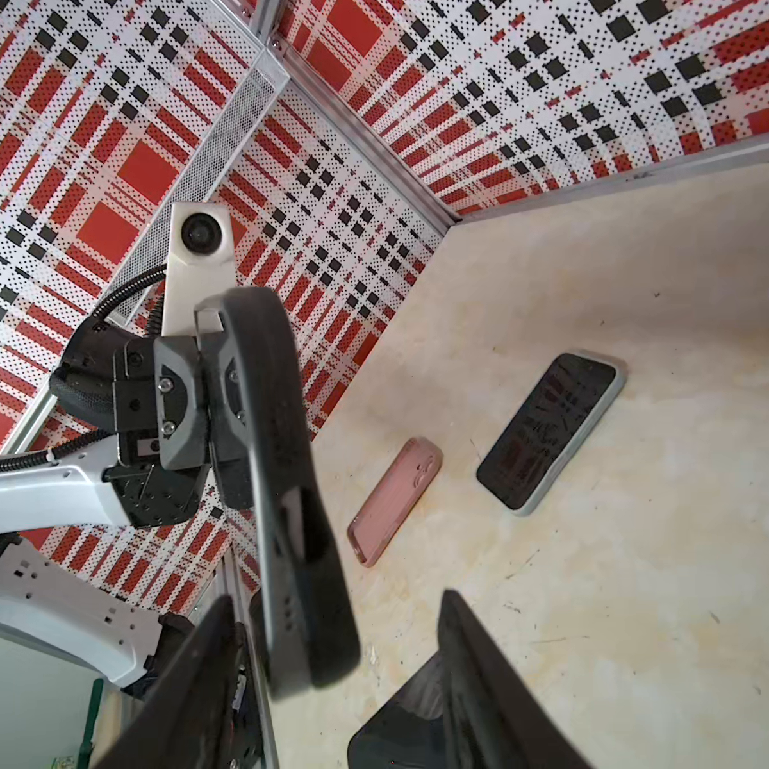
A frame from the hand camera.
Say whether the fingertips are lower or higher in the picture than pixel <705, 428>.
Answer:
lower
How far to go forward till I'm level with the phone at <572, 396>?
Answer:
27.3 cm
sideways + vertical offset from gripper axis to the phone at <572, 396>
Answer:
right by 22.0 cm, down by 10.2 cm
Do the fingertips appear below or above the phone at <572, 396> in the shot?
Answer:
below
